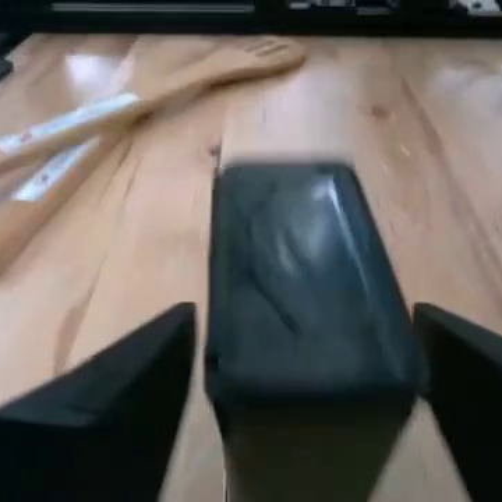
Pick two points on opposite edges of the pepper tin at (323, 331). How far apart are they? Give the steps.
Real span ≈ 3.4 cm
Opposite edges: (209, 331), (413, 331)
Apparent span = 413 − 209 = 204 px
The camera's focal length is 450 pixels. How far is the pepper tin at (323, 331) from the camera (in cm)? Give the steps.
Distance from the camera = focal length × real span / apparent span = 450 × 3.4 / 204 = 7.5 cm
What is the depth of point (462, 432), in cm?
8.5
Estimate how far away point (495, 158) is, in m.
0.26
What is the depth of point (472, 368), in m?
0.08
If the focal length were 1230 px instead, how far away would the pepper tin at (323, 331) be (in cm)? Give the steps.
Distance from the camera = focal length × real span / apparent span = 1230 × 3.4 / 204 = 20.5 cm
